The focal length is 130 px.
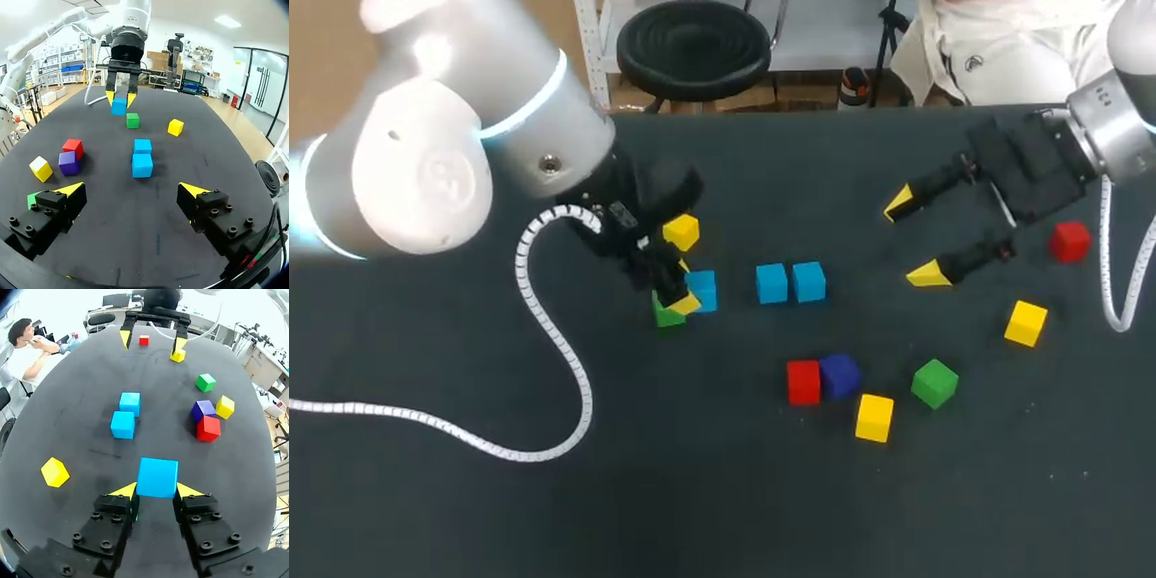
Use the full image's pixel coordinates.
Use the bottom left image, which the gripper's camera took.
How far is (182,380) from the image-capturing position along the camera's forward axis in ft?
0.88

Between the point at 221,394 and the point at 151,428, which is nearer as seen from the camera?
the point at 151,428

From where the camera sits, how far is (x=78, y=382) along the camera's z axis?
26.2 cm

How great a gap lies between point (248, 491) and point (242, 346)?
2557 millimetres

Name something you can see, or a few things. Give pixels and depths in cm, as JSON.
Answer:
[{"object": "blue cube", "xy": [157, 477], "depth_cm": 9.0}]

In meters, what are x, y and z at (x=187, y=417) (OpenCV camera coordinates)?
(0.078, -0.029, 0.219)

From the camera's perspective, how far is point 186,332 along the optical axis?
0.582 feet

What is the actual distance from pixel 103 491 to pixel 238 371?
0.54m

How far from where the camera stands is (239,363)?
369 millimetres

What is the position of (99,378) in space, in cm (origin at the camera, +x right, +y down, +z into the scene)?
(-10.9, -12.7, 26.5)

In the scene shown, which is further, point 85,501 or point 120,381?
point 120,381

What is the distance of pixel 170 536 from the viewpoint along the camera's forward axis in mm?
129

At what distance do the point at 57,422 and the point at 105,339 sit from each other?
0.41 m

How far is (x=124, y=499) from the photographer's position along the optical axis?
0.239 ft

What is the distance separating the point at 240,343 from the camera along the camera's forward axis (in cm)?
135.6

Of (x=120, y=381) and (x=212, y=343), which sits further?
(x=212, y=343)

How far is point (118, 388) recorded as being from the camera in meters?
0.25

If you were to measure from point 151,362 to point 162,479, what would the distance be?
0.31m
